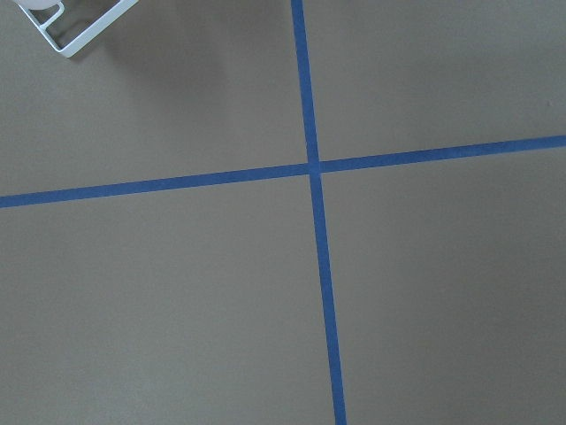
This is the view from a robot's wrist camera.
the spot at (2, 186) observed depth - 14.4 inches
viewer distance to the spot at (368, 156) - 14.1 inches
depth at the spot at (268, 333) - 14.3 inches
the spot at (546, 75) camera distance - 13.8 inches
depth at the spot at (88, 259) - 14.4 inches
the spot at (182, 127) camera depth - 14.2 inches
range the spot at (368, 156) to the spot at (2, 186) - 12.9 inches
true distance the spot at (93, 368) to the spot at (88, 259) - 3.9 inches
